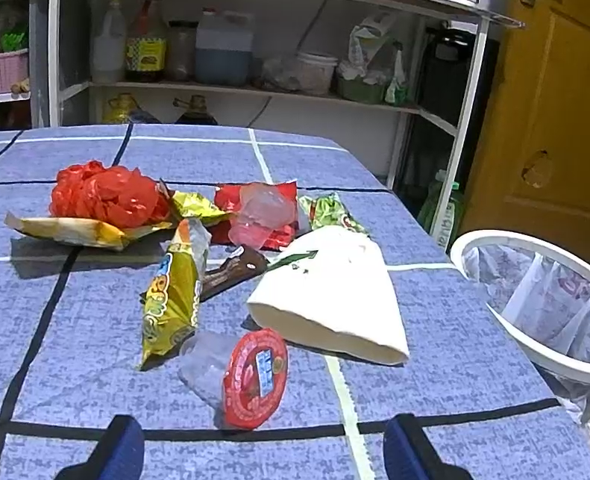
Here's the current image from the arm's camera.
In this picture, how far from the camera is the red plastic bag at (108,195)?
Answer: Roughly 29 cm from the viewpoint.
If you measured straight from the spot at pixel (511,45) to the spot at pixel (530,384) with a ruler, what would you get?
Answer: About 113 cm apart.
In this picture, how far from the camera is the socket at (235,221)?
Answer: I can't tell, because I don't see any socket.
Locate a yellow snack wrapper and estimate the distance from the camera (centimeters).
Answer: (173,296), 25 cm
